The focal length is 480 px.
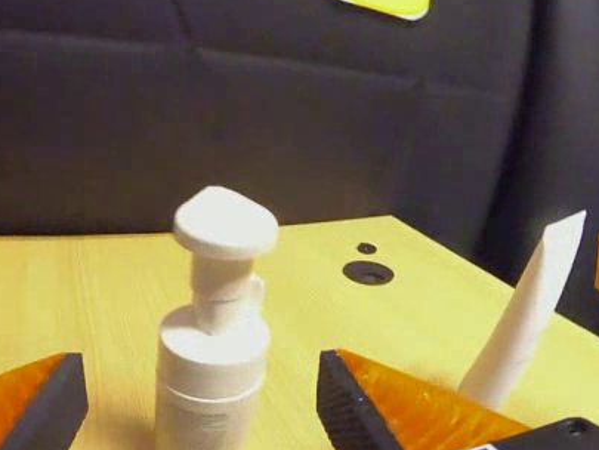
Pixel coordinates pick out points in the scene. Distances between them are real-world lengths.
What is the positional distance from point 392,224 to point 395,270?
0.127 m

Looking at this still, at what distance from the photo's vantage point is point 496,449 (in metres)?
0.083

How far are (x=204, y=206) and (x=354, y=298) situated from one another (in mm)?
326

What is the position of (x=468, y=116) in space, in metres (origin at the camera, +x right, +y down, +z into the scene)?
(0.236, -0.158, 0.616)

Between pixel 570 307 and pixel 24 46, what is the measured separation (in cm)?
83.3

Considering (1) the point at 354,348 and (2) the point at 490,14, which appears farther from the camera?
(2) the point at 490,14

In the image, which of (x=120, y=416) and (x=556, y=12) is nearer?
(x=120, y=416)

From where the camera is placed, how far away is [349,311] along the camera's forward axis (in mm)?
441

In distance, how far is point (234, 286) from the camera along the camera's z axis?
0.164 m

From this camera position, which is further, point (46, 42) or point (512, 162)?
point (512, 162)

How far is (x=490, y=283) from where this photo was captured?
0.530 meters

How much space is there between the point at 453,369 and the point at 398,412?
0.304m

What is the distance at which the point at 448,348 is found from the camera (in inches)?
16.03

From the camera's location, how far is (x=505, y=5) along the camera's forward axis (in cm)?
56.7

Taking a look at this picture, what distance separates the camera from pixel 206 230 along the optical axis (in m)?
0.152

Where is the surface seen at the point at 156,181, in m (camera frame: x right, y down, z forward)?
(-0.137, -0.046, 0.443)

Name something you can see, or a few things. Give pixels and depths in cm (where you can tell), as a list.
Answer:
- white pump bottle (210, 350): 17.1 cm
- tube (525, 308)

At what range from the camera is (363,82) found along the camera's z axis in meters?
0.500
